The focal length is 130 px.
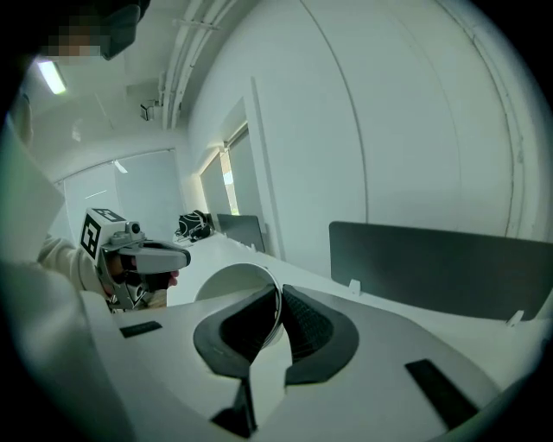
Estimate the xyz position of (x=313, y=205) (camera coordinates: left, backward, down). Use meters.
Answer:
(-0.143, -0.569, -0.083)

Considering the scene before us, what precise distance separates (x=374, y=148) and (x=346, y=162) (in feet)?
0.36

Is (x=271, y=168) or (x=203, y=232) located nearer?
(x=271, y=168)

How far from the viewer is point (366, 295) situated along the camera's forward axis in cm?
35.7

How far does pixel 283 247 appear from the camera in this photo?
0.79 m

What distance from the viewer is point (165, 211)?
1844 millimetres

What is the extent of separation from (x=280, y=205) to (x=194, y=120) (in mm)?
2107

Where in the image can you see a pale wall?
[416,113]

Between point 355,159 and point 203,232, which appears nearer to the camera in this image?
point 355,159

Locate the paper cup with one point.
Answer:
(227, 290)

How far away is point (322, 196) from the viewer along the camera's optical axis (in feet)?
1.72

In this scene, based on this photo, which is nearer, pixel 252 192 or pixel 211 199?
pixel 252 192

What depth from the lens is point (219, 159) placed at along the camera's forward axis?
1381 mm

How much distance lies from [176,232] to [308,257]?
6.693ft

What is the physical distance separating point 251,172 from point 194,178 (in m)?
1.81

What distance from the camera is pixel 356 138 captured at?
0.36m

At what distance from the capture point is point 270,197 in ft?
2.37

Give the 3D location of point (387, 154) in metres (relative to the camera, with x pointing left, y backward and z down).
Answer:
(-0.335, -0.312, -0.217)

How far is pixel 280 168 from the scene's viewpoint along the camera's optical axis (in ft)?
2.10
